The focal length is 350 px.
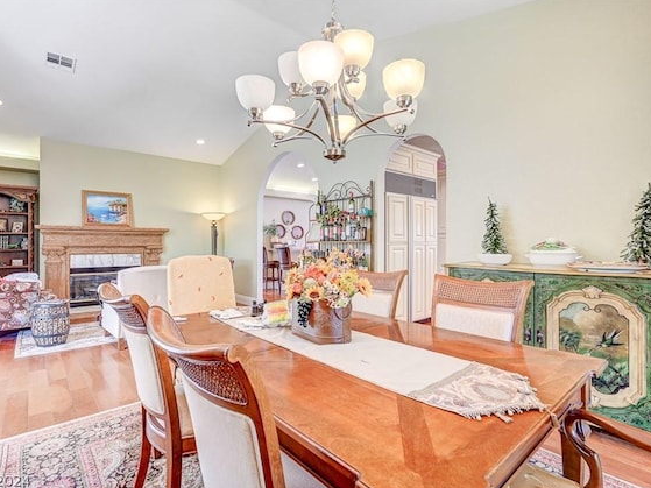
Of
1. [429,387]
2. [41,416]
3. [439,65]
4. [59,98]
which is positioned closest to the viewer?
[429,387]

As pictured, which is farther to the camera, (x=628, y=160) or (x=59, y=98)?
(x=59, y=98)

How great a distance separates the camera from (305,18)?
3536 mm

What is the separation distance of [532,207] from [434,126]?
1.29m

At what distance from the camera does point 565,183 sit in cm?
284

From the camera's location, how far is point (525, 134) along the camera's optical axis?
3053mm

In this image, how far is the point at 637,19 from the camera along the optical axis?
248 cm

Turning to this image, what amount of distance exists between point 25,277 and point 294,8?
4.89 metres

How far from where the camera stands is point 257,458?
728 millimetres

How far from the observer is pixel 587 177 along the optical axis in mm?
2728

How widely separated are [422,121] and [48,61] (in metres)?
4.28

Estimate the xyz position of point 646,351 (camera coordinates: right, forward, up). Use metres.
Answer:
(1.90, 2.07, -0.63)

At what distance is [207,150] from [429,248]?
14.7 ft

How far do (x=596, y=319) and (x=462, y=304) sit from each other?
1.08 m

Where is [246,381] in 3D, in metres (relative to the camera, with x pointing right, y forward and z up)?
(-0.15, 0.68, -0.26)

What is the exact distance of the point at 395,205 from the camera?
468 centimetres

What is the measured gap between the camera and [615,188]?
2.60 m

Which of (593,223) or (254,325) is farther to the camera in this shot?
(593,223)

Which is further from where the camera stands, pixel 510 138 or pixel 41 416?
pixel 510 138

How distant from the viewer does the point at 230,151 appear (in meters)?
6.98

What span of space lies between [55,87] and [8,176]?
285cm

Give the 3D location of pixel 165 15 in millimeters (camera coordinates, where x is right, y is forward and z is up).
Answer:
(-1634, 3668, 2344)

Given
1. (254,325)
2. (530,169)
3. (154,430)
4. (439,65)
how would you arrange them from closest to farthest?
1. (154,430)
2. (254,325)
3. (530,169)
4. (439,65)
